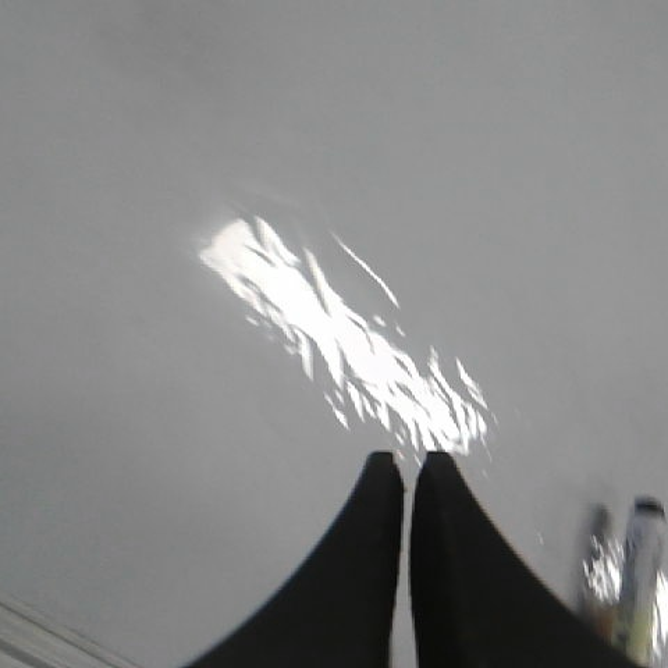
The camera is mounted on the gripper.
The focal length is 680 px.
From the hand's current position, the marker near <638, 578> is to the right.
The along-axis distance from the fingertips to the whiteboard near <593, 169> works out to 23.9 cm.
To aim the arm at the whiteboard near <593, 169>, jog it 9.2 cm right and 1.7 cm up.
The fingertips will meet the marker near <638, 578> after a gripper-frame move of 10.9 cm right, 16.4 cm down and 16.4 cm forward.
